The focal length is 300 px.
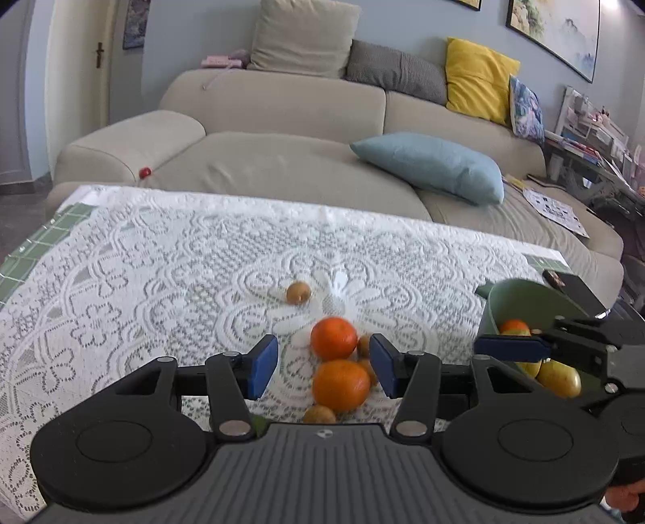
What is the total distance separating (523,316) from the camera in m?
0.323

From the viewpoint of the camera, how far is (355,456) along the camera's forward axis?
0.166 ft

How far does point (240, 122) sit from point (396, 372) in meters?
1.249

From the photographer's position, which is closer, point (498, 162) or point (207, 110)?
point (207, 110)

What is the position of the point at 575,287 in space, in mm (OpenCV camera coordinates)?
(536, 39, 474)

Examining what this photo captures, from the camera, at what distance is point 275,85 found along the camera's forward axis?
1.083 metres

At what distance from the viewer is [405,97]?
115.8 cm

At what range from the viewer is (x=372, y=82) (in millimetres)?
1139

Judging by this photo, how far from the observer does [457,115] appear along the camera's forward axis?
1.178 m

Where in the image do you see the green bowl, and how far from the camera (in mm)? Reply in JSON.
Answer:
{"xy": [523, 300], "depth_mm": 315}

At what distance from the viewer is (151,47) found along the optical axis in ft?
3.391

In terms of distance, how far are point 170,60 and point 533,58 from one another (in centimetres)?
197.3

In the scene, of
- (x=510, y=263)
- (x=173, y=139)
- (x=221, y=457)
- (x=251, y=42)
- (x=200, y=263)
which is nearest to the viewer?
(x=221, y=457)

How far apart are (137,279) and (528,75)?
1.963m

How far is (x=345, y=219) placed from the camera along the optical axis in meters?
0.547

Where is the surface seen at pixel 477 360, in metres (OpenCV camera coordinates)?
(0.055, 0.033, 0.095)

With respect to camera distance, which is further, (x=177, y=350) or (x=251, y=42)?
(x=251, y=42)

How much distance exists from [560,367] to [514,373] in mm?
250
